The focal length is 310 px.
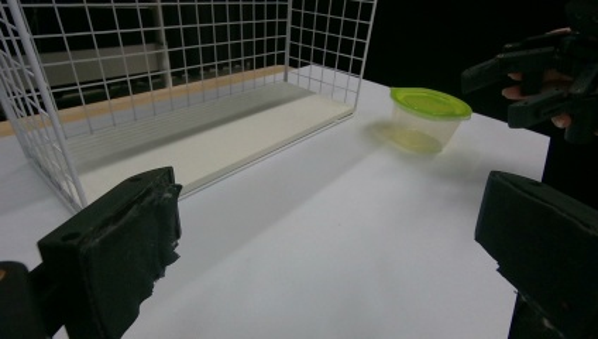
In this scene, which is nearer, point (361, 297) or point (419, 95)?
point (361, 297)

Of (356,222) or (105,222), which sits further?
(356,222)

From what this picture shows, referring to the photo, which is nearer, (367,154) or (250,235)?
(250,235)

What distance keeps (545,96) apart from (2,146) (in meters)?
0.54

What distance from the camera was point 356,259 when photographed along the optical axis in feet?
0.82

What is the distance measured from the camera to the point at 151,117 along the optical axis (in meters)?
0.40

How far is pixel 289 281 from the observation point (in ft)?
0.74

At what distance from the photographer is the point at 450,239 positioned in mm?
280

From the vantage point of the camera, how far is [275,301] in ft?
0.70

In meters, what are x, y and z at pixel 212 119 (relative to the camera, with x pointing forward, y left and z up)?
(0.410, 0.116, 0.067)

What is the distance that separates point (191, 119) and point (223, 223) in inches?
7.61

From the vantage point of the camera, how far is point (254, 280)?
22.5 centimetres

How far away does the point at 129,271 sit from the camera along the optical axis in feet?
0.22

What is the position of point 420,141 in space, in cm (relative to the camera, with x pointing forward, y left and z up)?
(40.8, -16.2, 3.7)

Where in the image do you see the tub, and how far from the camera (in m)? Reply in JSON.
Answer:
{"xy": [429, 116], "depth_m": 0.371}

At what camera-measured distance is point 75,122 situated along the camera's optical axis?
14.95 inches

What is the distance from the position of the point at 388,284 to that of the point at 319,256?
5.7 cm

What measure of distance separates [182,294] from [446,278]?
20.0cm
